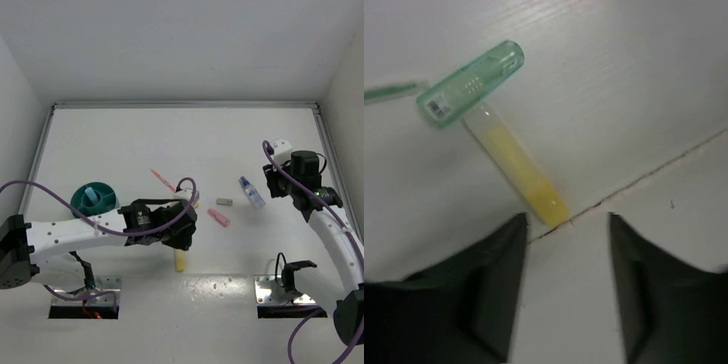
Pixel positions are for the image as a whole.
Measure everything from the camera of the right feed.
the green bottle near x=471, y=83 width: 1.0 inches
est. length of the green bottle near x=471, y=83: 3.3 inches
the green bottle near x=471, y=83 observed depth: 8.4 inches
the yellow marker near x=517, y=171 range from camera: 9.7 inches
